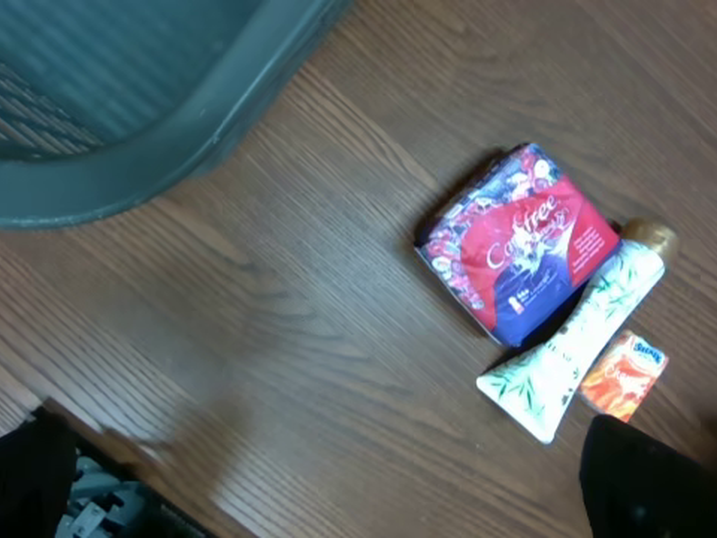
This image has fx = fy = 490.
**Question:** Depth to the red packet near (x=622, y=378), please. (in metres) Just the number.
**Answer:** 0.426

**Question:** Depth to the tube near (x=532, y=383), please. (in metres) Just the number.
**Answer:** 0.404

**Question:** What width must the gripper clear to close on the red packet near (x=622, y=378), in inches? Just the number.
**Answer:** 2.1

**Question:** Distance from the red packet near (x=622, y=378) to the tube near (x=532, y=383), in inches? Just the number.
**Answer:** 3.6

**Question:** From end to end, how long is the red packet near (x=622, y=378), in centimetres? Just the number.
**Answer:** 7.5

